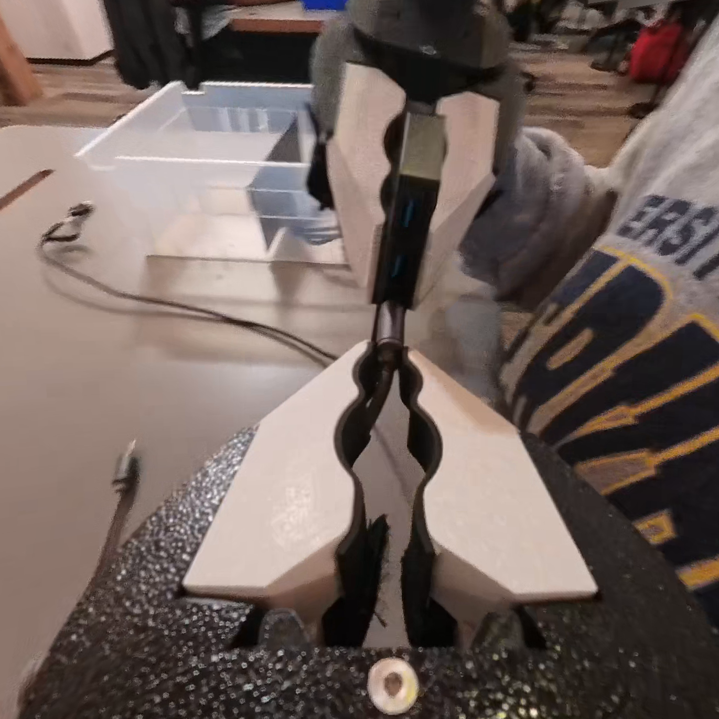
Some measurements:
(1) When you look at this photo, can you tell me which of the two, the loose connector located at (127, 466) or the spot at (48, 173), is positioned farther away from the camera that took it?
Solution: The spot at (48, 173) is deeper.
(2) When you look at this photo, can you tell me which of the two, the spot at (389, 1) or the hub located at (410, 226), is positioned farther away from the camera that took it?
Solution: The spot at (389, 1) is deeper.
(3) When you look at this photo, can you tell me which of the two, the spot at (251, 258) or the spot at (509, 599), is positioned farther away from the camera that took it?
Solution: The spot at (251, 258) is deeper.
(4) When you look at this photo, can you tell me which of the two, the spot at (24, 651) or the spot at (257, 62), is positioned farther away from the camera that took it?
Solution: The spot at (257, 62) is deeper.
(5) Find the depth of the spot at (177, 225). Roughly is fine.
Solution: About 435 millimetres from the camera.
